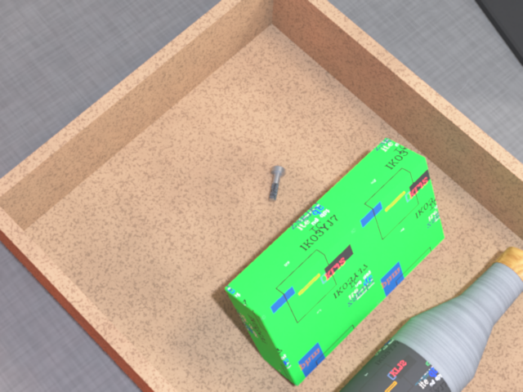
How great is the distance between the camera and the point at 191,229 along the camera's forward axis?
731 millimetres

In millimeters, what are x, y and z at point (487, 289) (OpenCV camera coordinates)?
(161, 67, 671)

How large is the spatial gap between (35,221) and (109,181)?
6.5cm

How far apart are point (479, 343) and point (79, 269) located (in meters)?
0.300

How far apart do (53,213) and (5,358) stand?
0.116 metres

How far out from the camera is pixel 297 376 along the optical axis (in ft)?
2.178

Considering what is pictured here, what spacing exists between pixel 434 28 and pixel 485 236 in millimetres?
194

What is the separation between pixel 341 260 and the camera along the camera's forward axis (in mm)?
638

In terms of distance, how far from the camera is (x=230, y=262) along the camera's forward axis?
28.39 inches

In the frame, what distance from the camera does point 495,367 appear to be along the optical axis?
0.695 m

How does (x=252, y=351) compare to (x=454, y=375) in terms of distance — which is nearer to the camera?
(x=454, y=375)

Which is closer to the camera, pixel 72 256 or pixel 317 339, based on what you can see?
pixel 317 339

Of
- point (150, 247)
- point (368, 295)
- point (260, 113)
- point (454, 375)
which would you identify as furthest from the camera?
point (260, 113)

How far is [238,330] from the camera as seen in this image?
0.700m

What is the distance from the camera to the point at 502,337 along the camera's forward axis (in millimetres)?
704

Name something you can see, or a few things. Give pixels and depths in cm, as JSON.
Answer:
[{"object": "bolt", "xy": [276, 180], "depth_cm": 73.9}]

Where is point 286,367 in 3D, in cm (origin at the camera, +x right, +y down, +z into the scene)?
(1.7, 11.9, 65.1)

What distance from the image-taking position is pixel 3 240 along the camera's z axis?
0.699 m
